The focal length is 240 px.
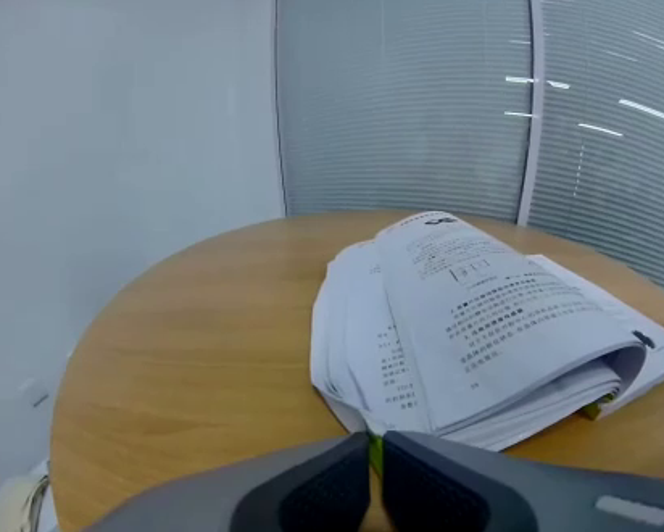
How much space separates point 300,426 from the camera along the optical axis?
0.119m

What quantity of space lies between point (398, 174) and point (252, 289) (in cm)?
81.8

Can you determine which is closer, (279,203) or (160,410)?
(160,410)

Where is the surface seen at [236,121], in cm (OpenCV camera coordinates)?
(-48.5, -72.1, 115.6)

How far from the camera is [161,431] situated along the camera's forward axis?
12.2 cm

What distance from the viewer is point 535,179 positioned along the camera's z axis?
0.639 m

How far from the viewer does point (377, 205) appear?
40.17 inches

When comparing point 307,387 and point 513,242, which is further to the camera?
point 513,242

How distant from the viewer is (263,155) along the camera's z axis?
123.5cm

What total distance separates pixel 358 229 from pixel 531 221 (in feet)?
2.091

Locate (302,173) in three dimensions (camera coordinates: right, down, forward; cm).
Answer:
(-14.9, -45.0, 119.4)

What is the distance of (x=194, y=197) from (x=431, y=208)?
3.384 ft

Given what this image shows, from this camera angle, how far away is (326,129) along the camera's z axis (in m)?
1.046

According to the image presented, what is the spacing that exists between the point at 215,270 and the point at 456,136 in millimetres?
852

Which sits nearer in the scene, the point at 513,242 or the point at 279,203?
the point at 513,242

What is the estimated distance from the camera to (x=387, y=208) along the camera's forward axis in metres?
1.002

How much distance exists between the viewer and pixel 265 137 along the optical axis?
47.61 inches

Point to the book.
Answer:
(489, 328)
